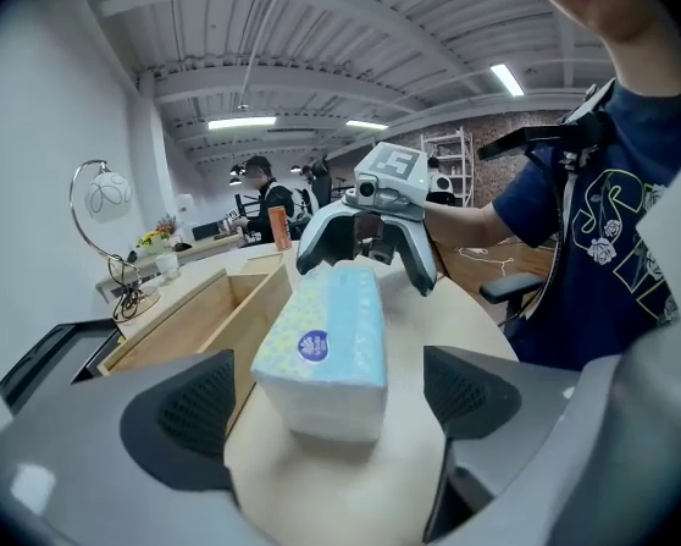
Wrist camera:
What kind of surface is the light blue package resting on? a pale tabletop
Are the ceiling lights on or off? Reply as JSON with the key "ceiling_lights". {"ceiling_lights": "on"}
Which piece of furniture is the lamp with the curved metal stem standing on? the table
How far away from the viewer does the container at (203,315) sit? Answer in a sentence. The container at (203,315) has a depth from the camera of 23.3 centimeters.
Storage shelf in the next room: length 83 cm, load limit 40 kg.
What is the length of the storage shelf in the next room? The storage shelf in the next room is 83 cm long.
